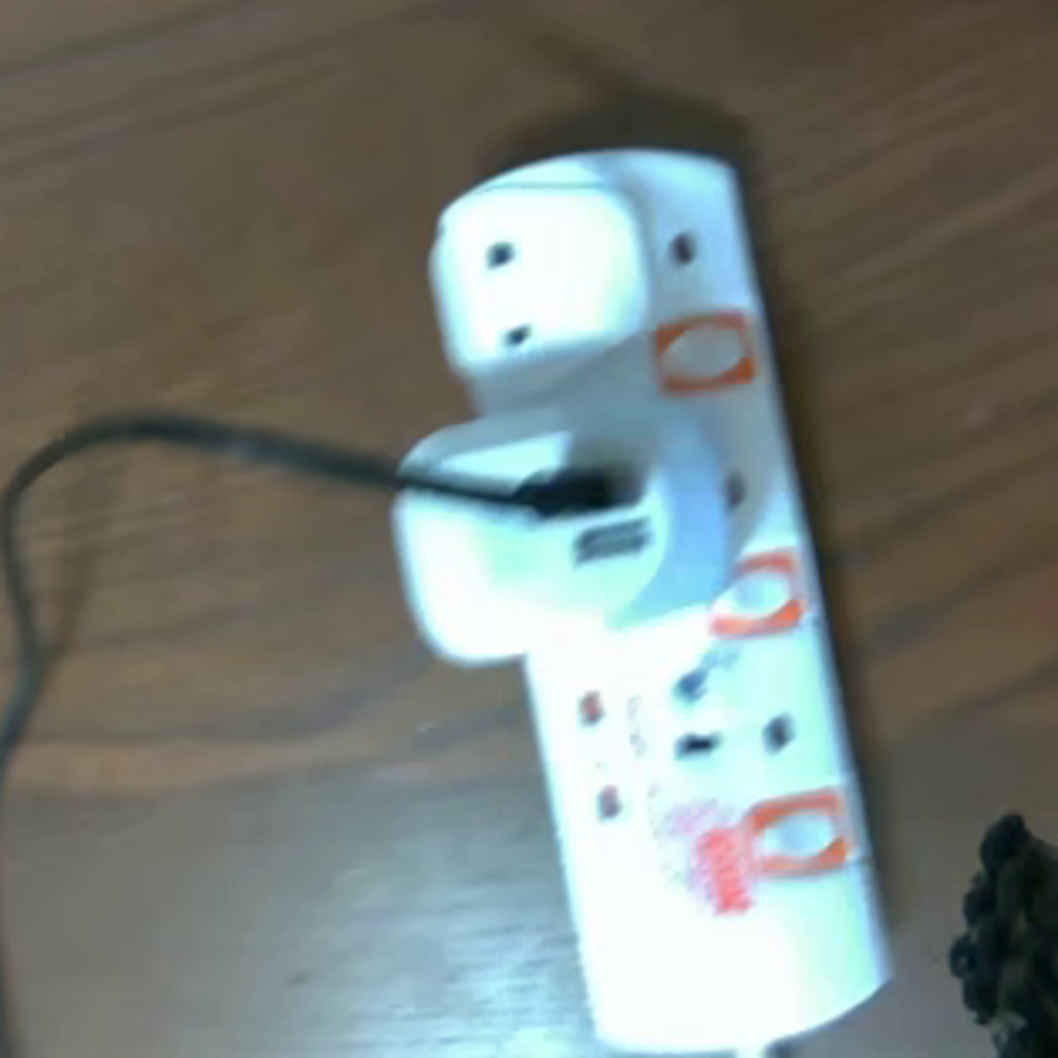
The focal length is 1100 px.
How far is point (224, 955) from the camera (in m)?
0.325
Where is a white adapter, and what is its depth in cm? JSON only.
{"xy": [645, 598], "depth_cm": 21.6}
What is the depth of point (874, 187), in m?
0.250
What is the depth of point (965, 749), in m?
0.251
